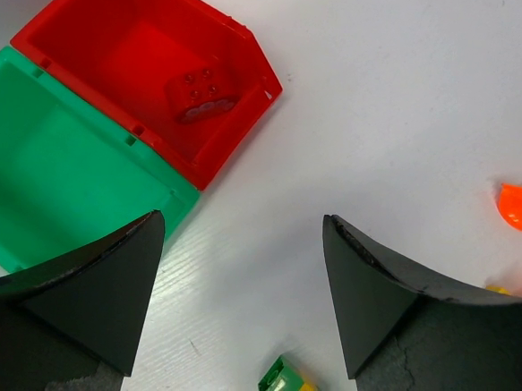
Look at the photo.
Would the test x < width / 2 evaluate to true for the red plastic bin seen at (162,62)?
Yes
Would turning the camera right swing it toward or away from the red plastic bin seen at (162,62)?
Away from
